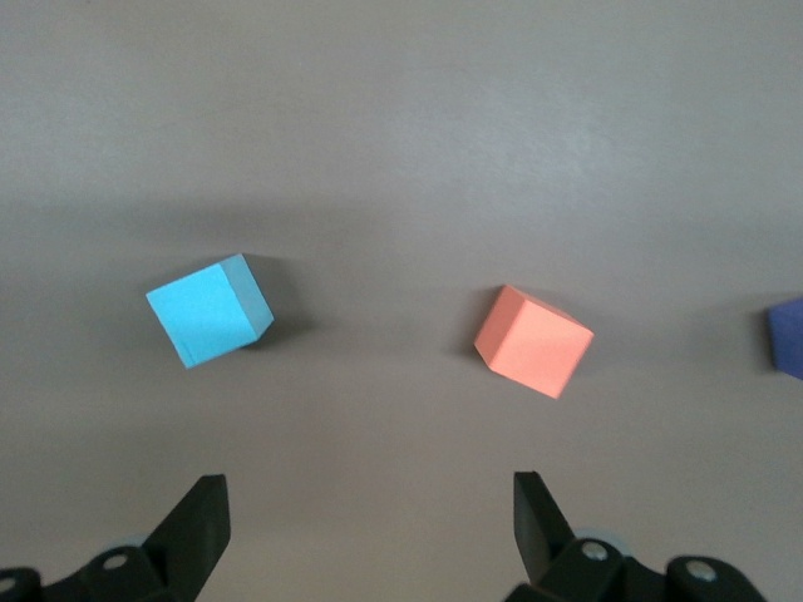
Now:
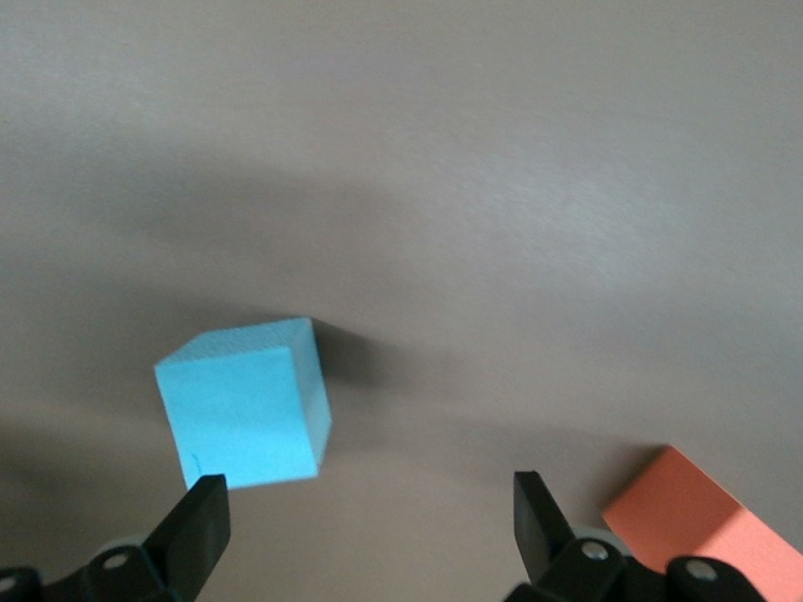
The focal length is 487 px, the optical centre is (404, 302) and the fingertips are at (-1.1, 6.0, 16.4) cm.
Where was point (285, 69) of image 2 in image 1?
[181, 97]
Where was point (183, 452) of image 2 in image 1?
[176, 342]
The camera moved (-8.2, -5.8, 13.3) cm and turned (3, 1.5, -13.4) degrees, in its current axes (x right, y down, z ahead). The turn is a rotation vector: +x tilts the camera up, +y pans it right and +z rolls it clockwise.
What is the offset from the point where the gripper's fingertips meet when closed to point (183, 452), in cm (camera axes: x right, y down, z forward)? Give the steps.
Same point in image 1: (176, 342)
Lens distortion: small
With the camera's turn undone = (176, 342) rotated by (-3, -1.5, 13.4) degrees = (154, 312)
Shift in y = 312 - 452 = -140 px
Pixels from centre = 312 - 302 = 10 px
Depth = (focal length · move down - pixels from centre · move ahead) / shift = (487 · (-5.8) - 10 · 13.3) / (-140) = (-2824.6 - 133) / (-140) = -2957.6 / (-140) = 21.1 cm
Right of the camera = (x - centre x) · depth / focal length = (183 - 404) · 21.1 / 487 = -9.6 cm
Down from the camera = (y - centre y) · depth / focal length = (452 - 302) · 21.1 / 487 = 6.5 cm
From the fingertips = (right, down, depth) - fingertips = (-9.6, 6.5, 21.1) - (-1.1, 6.0, 16.4) = (-8.5, 0.5, 4.7) cm
Would the fingertips close on that exact spot? no
